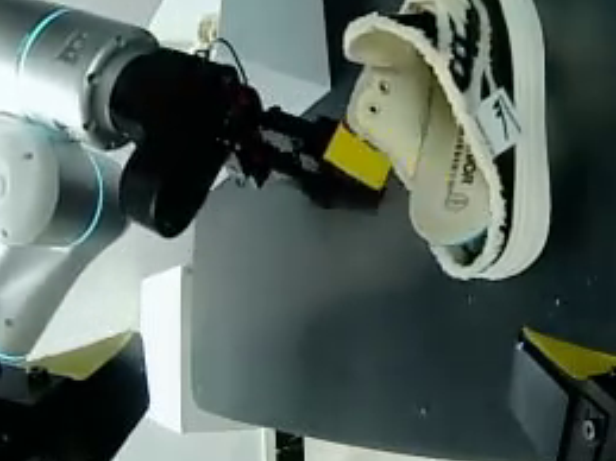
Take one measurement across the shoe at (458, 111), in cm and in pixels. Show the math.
Physical size ≈ 13.4 cm
Endpoints: (348, 115), (543, 108)
Size in pixels = √((543 − 348)² + (115 − 108)²) = 195 px
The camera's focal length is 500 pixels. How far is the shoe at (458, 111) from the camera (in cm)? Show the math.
Depth = focal length × physical size ÷ size in pixels = 500 × 13.4 ÷ 195 = 34.4 cm
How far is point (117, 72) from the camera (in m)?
0.320
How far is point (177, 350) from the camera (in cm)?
119.0
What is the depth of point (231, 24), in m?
0.504
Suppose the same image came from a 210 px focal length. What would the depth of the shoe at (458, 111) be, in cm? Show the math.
Depth = focal length × physical size ÷ size in pixels = 210 × 13.4 ÷ 195 = 14.4 cm
